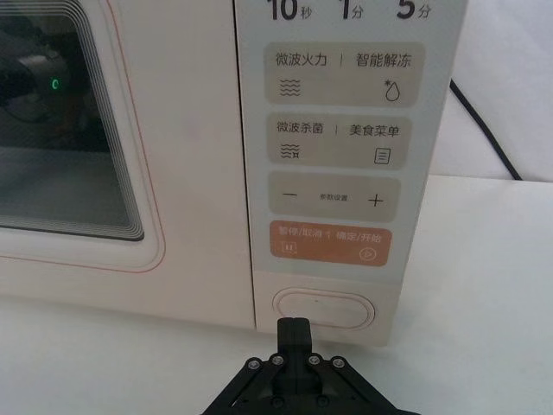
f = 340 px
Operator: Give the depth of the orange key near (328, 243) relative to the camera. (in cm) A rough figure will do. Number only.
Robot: 17
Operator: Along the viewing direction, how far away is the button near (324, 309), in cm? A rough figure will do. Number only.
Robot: 19
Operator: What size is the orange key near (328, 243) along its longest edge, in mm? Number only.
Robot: 60
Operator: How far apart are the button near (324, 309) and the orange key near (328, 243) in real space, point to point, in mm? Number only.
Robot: 47
